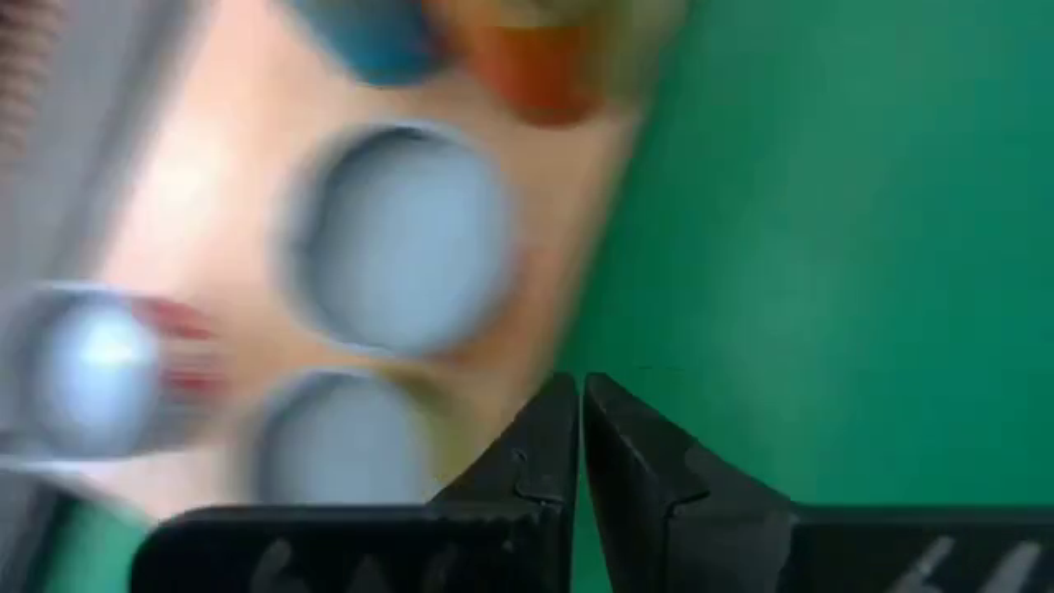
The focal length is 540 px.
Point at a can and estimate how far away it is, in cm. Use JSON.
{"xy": [111, 378], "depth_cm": 19.4}
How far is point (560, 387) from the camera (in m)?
0.096
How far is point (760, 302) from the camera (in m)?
0.218
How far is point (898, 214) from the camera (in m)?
0.211
